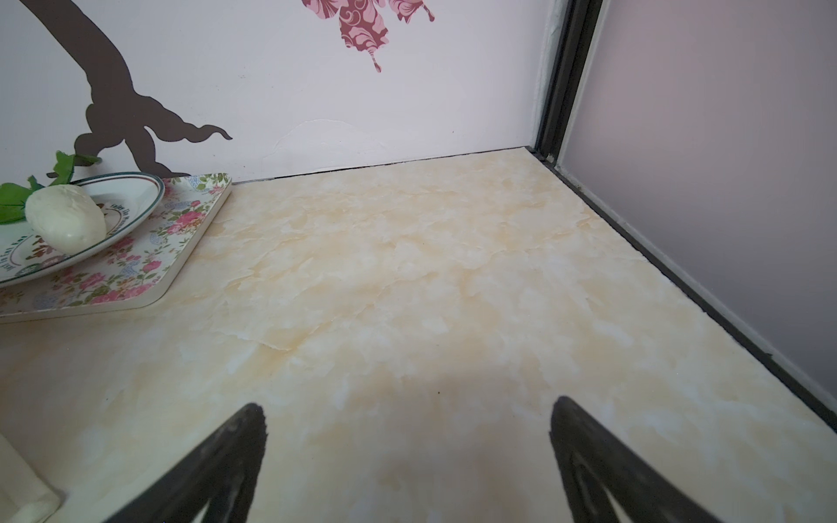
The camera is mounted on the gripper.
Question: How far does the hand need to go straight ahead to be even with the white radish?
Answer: 8 inches

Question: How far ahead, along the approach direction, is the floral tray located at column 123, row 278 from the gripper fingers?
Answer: 7 inches

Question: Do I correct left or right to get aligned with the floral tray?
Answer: left

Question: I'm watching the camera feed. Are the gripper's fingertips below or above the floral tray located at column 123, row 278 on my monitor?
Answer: below

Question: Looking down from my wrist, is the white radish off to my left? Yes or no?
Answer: yes

